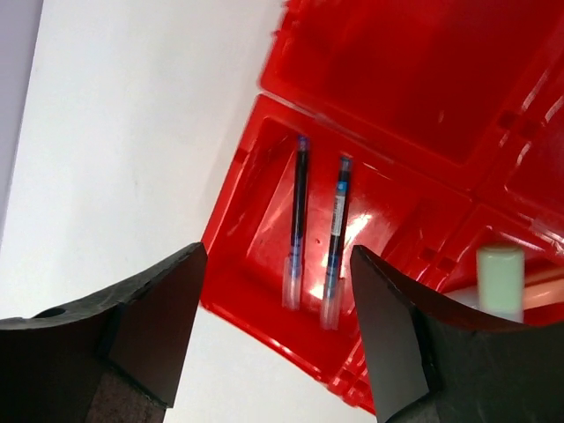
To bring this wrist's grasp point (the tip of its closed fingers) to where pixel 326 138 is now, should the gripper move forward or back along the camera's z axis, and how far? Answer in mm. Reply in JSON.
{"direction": "forward", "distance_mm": 26}

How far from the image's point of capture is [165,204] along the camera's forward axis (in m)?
0.315

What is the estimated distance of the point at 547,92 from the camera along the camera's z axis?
0.467ft

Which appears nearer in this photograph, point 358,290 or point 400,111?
point 358,290

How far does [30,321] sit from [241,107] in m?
0.229

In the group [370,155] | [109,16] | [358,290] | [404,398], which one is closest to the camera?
[404,398]

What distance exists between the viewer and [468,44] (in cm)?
21.5

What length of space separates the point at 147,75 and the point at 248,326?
224mm

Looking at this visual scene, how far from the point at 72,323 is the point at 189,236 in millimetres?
252

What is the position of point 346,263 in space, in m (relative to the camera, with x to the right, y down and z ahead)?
(0.043, 0.041, 0.263)

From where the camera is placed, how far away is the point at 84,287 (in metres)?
0.373

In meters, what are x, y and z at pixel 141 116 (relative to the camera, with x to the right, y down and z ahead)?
(-0.131, -0.081, 0.304)

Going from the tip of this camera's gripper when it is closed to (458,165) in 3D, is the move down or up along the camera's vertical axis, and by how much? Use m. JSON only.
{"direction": "up", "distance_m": 0.039}

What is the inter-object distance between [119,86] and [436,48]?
26.0cm

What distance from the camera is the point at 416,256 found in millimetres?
174

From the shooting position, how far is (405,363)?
0.080m

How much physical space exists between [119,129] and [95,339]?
29.0 centimetres

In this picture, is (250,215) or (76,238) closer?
(250,215)

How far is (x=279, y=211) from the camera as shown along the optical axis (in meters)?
0.276

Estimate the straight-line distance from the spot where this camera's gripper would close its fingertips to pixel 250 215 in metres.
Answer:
0.104

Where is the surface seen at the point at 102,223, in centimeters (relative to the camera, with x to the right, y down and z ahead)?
(-18.8, 1.4, 34.5)

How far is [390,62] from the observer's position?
0.231m

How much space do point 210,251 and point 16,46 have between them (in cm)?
28.2

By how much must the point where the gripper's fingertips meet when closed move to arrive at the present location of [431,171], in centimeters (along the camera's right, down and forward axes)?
(7.3, -3.7, 1.3)

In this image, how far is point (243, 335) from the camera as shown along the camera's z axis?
31.6 centimetres

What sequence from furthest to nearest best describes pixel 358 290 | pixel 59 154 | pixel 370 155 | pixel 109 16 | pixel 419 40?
pixel 59 154 → pixel 109 16 → pixel 419 40 → pixel 370 155 → pixel 358 290

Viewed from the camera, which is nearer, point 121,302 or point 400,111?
point 121,302
